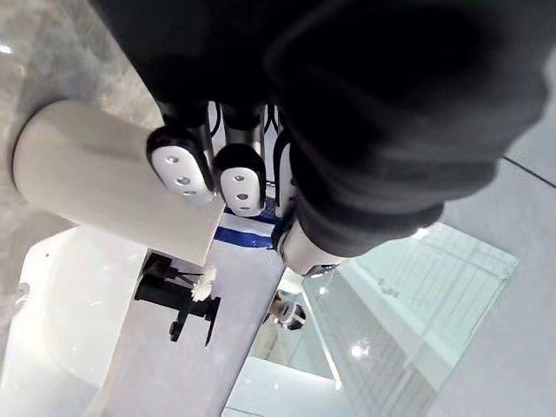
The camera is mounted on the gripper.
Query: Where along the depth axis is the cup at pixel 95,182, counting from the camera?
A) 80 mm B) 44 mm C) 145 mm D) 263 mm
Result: C)
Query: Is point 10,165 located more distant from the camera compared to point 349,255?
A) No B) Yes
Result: B)
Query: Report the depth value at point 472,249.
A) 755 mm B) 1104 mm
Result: A)
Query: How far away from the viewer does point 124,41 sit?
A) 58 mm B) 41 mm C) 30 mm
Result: A)
